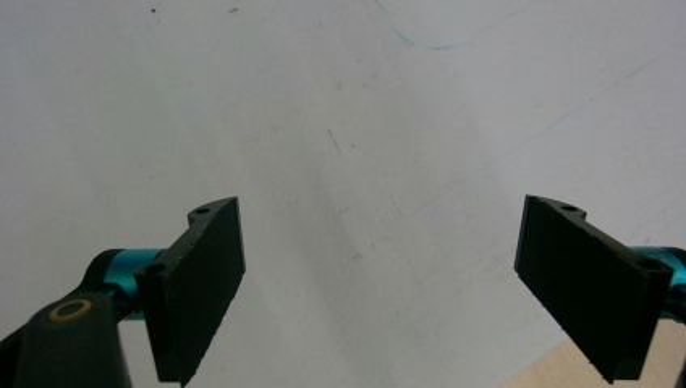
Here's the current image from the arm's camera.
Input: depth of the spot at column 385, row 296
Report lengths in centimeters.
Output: 20.7cm
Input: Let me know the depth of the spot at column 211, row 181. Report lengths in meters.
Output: 0.191m
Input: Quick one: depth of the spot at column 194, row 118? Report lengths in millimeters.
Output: 190mm
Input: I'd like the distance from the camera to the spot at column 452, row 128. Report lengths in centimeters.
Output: 21.1cm
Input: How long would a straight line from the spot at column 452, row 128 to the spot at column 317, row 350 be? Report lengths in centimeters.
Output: 15.2cm
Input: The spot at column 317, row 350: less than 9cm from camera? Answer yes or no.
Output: No
